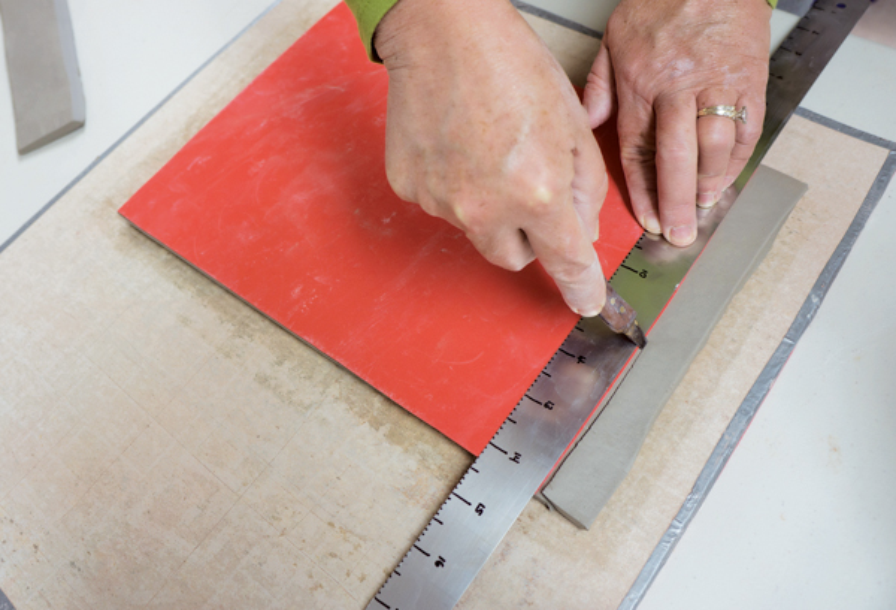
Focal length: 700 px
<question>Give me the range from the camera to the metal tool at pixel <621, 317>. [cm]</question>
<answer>29.7</answer>
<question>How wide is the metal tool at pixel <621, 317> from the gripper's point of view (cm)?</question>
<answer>1.3</answer>
